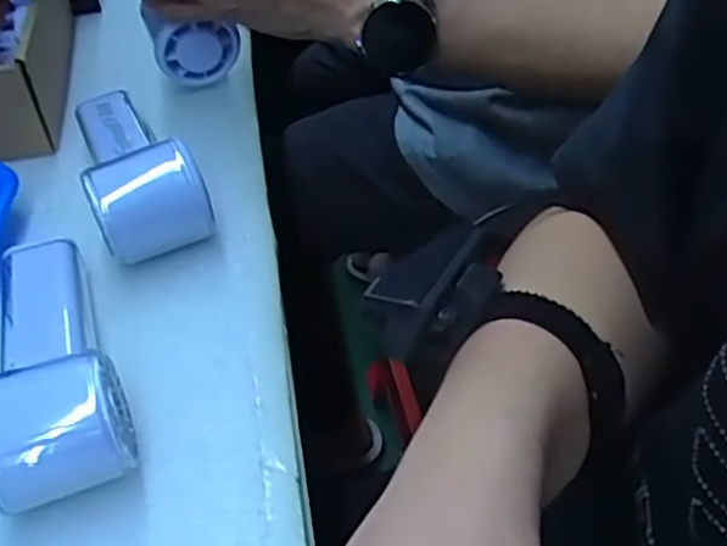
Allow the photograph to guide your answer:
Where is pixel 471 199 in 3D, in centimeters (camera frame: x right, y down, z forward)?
(9.2, -6.3, 65.7)

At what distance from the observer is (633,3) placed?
462 millimetres

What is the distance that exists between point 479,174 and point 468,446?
1.438 ft

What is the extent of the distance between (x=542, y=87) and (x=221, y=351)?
0.26 metres

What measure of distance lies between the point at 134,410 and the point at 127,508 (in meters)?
0.05

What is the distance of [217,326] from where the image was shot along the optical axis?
395mm

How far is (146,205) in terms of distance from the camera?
1.319 feet

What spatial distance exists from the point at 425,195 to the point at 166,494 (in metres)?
0.43

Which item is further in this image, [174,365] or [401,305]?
[174,365]

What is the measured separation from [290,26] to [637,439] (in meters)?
0.31

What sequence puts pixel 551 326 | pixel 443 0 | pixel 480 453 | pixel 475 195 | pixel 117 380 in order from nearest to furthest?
pixel 480 453, pixel 551 326, pixel 117 380, pixel 443 0, pixel 475 195

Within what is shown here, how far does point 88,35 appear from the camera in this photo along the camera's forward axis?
0.65m

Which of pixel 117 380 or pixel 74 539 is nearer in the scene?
pixel 74 539

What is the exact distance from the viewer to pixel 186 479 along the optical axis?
0.34 metres

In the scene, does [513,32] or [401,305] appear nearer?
[401,305]

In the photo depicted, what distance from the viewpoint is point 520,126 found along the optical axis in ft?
2.03

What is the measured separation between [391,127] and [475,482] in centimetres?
52.1

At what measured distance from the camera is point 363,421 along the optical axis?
3.807ft

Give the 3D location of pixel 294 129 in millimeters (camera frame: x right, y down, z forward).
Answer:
(-69, -142, 763)

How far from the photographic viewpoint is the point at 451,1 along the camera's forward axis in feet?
1.46

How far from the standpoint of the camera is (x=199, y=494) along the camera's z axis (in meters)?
0.34

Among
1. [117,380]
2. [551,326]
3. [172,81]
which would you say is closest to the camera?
[551,326]

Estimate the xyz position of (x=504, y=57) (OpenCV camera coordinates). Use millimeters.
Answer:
(82, -125, 452)
